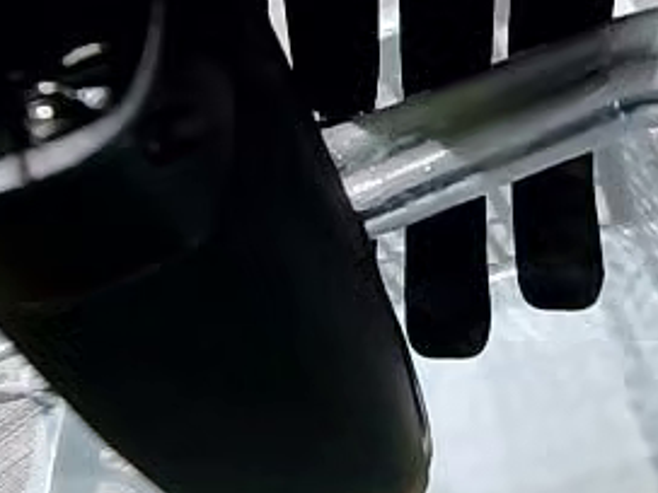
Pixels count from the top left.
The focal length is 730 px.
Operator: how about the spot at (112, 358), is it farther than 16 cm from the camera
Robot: no
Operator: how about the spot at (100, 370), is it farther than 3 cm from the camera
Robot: yes
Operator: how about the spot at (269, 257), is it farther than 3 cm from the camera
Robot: yes
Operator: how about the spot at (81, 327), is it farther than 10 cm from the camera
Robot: no
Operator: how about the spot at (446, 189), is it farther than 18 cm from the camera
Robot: no
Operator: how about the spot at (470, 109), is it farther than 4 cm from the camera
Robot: yes
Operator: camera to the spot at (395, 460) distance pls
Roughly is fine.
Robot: about 8 cm
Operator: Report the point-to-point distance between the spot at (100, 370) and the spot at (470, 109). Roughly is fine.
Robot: about 6 cm
